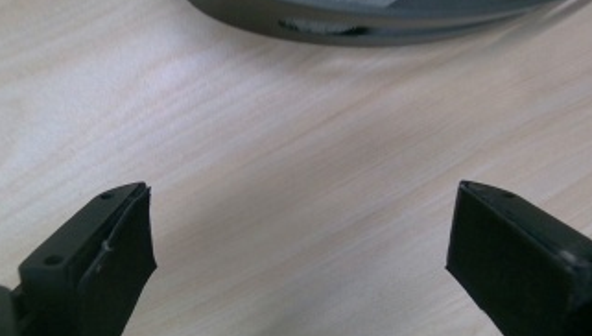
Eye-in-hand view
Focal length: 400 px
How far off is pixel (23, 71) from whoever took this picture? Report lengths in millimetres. Roughly 145 millimetres from the viewpoint.
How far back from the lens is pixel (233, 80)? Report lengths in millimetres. Approximately 165 millimetres.
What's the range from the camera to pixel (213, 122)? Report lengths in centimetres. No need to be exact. It's about 16 centimetres away.
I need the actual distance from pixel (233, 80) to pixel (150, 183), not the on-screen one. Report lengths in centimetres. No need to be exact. Best guess: 5 centimetres.
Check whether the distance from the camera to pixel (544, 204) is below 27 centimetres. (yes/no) yes
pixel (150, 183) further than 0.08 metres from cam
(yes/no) yes
